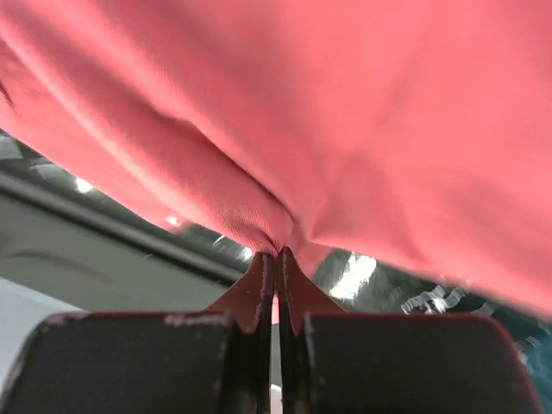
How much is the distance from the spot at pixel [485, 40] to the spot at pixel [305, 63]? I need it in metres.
0.072 m
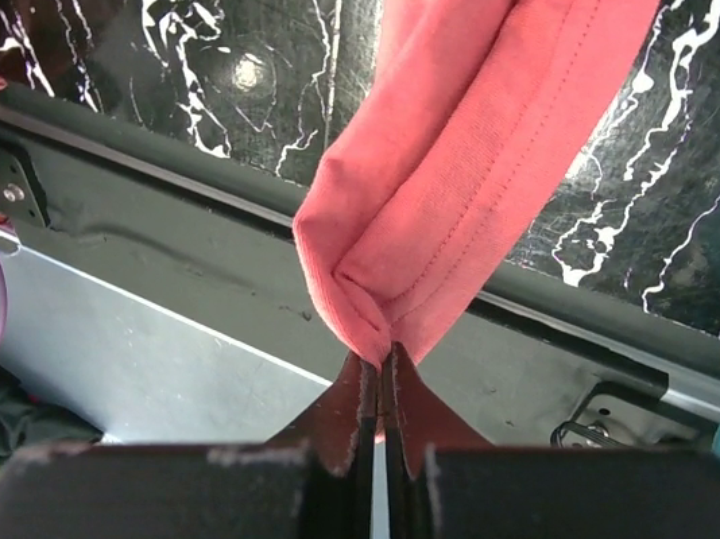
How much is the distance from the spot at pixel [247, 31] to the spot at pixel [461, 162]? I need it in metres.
0.156 m
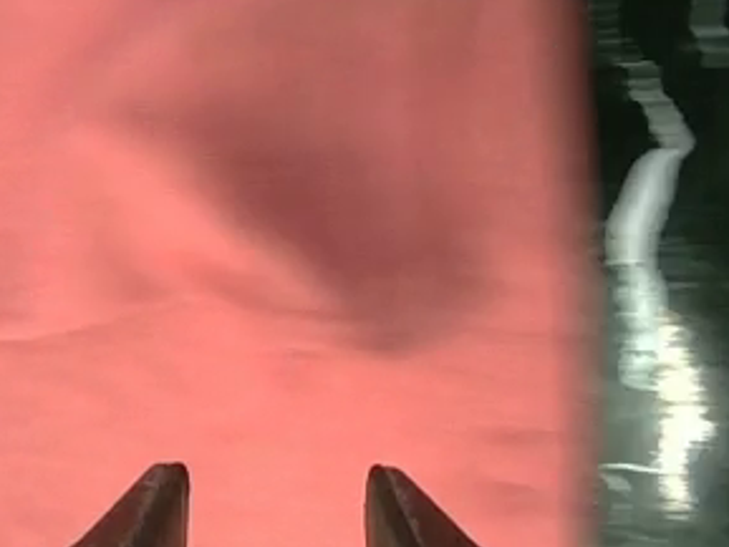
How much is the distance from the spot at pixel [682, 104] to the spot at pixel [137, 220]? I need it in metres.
0.111 m
